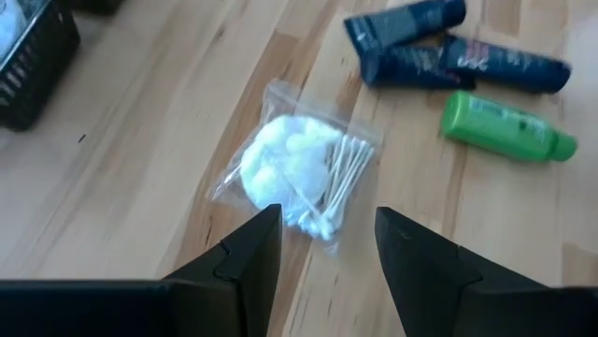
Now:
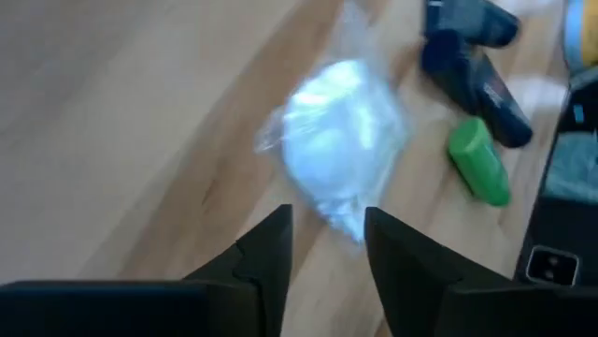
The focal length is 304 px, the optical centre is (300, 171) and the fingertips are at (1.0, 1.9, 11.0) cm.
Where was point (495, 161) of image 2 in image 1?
[509, 120]
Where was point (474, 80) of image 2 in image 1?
[438, 63]
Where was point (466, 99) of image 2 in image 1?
[441, 82]
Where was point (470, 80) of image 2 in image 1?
[428, 67]
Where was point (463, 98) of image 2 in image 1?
[437, 83]
